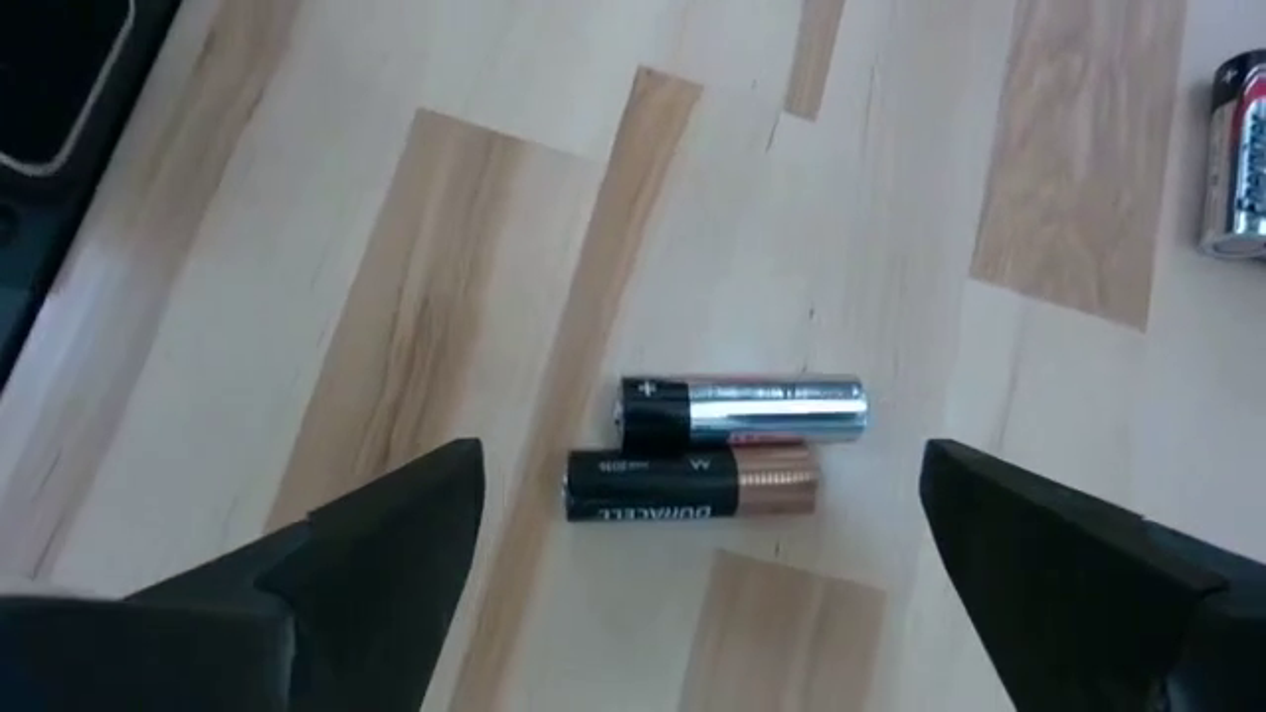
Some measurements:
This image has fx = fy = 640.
Input: In pixel coordinates, is x of the copper-topped battery at pixel (758,481) minus x of the silver-and-black battery at pixel (1233,234) positive or negative?
1. positive
2. negative
Output: 2. negative
Input: In a list sorted by decreasing x-coordinate, would an object exactly at the image centre come before or after the silver-and-black battery at pixel (1233,234)?
1. before
2. after
Output: 2. after
